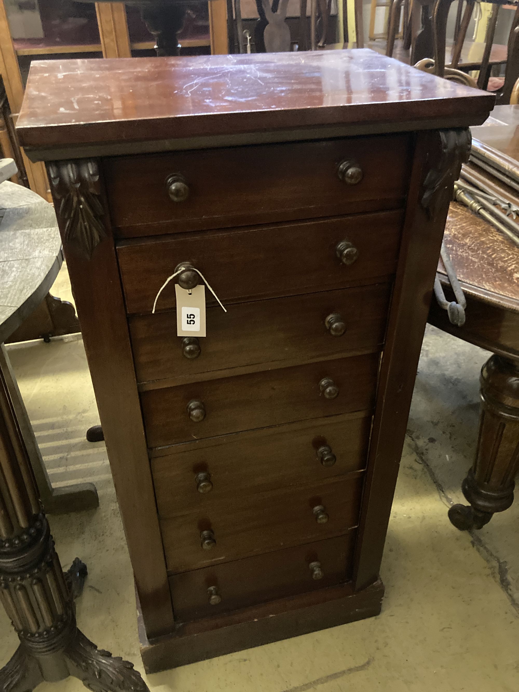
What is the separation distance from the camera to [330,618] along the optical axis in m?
1.23

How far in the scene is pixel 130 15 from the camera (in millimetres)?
2492

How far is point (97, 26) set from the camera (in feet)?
7.97

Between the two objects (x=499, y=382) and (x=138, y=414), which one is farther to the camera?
(x=499, y=382)

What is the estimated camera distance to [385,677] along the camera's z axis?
3.79 feet

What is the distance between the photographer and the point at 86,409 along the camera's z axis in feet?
6.07

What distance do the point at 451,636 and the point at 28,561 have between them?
93cm

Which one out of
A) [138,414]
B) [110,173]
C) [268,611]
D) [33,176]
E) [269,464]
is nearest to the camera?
[110,173]

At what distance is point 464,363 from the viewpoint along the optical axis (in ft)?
6.74

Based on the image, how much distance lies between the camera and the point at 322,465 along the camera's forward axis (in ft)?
3.29

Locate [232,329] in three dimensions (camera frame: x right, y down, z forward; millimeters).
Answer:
(-40, -25, 798)

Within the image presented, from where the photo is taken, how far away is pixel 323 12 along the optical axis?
8.75ft

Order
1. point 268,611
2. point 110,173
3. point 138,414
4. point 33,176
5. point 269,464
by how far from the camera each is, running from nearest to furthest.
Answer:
point 110,173 < point 138,414 < point 269,464 < point 268,611 < point 33,176

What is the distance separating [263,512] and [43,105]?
776mm

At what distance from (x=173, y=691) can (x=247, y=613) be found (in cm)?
22

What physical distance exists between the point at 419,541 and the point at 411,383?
0.70 m

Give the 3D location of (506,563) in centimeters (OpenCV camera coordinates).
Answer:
(63, 56, 138)

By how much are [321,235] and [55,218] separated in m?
0.67

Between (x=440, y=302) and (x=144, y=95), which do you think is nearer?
(x=144, y=95)

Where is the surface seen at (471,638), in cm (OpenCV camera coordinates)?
(48, 67, 122)

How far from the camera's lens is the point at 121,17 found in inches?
93.9

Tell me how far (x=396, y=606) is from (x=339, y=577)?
0.19 meters

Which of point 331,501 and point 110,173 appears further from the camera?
point 331,501
